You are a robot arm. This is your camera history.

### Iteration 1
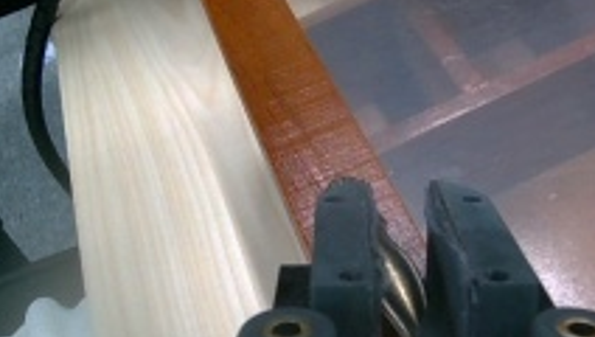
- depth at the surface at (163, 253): 24.4cm
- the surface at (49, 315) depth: 34.1cm
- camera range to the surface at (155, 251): 24.5cm

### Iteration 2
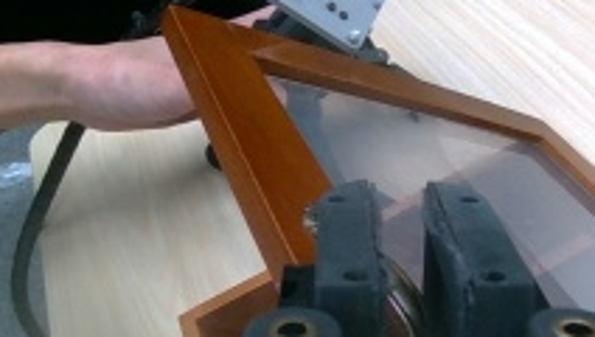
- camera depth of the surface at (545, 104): 38.5cm

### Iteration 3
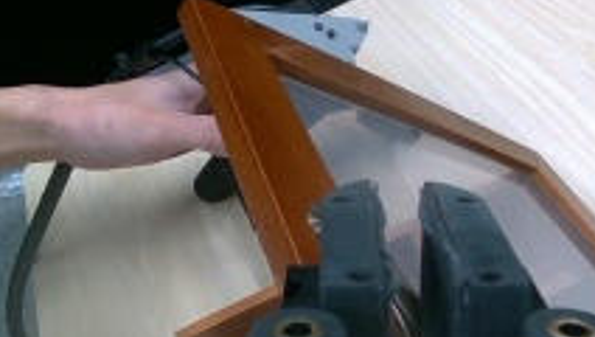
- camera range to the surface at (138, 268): 41.1cm
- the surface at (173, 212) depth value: 43.7cm
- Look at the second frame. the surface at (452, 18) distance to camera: 47.2cm
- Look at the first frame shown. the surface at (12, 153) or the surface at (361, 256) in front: The surface at (361, 256)
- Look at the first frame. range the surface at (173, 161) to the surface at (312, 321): 20.8cm
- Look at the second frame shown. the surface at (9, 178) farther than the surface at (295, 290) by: 156.6cm
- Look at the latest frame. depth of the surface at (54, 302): 41.4cm
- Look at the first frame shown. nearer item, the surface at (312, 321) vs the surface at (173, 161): The surface at (312, 321)
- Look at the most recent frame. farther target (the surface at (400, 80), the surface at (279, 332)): The surface at (400, 80)
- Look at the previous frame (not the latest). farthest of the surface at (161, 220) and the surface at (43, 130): The surface at (43, 130)
